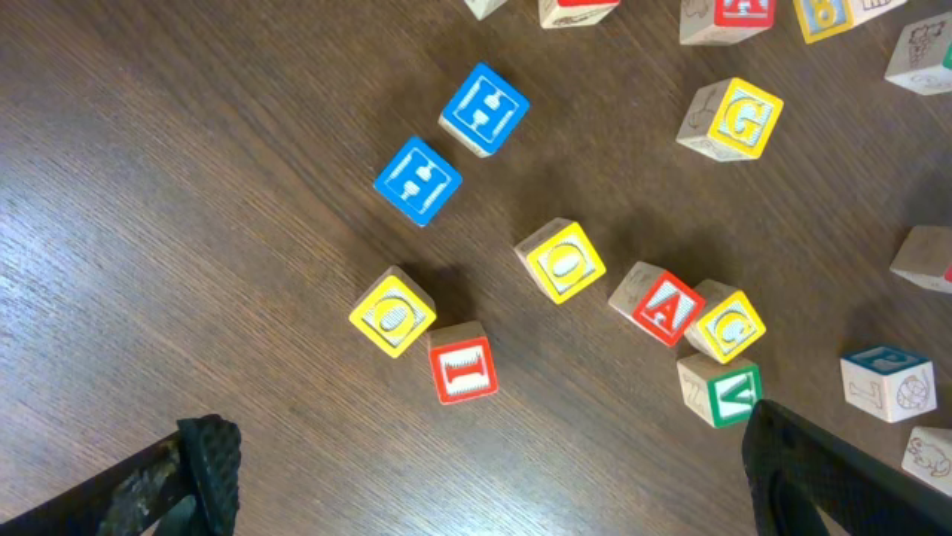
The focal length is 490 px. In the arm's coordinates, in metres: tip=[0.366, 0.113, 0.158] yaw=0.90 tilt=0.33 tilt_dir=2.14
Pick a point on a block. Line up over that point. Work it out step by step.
Block: at (394, 311)
Spot straight below the gripper: (438, 287)
Error right in the image: about -0.022 m
Error up in the image: about -0.006 m
Image right, in the arm's axes = (cos(yaw), sin(yaw)) = (cos(0.90), sin(0.90)) = (0.622, 0.783)
Image up, in the arm's axes = (-sin(yaw), cos(yaw)) = (-0.783, 0.622)
Move = error right * image right + error up * image up = -0.022 * (0.622, 0.783) + (-0.006) * (-0.783, 0.622) = (-0.009, -0.021) m
New position = tip + move = (0.366, 0.113) + (-0.009, -0.021) = (0.357, 0.092) m
Length of the move = sqrt((-0.009)^2 + (-0.021)^2) = 0.023 m
Lined up before the move (within 0.02 m)? 0.023 >= 0.02, so no
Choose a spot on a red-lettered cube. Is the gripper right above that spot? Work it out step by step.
Red-lettered cube: at (652, 298)
Spot straight below the gripper: (438, 287)
Error right in the image: about 0.106 m
Error up in the image: about -0.002 m
Image right, in the arm's axes = (cos(yaw), sin(yaw)) = (cos(0.90), sin(0.90)) = (0.622, 0.783)
Image up, in the arm's axes = (-sin(yaw), cos(yaw)) = (-0.783, 0.622)
Move = error right * image right + error up * image up = 0.106 * (0.622, 0.783) + (-0.002) * (-0.783, 0.622) = (0.067, 0.082) m
New position = tip + move = (0.366, 0.113) + (0.067, 0.082) = (0.433, 0.195) m
Length of the move = sqrt(0.067^2 + 0.082^2) = 0.106 m
Lined up (within 0.02 m)? 0.106 >= 0.02, so no
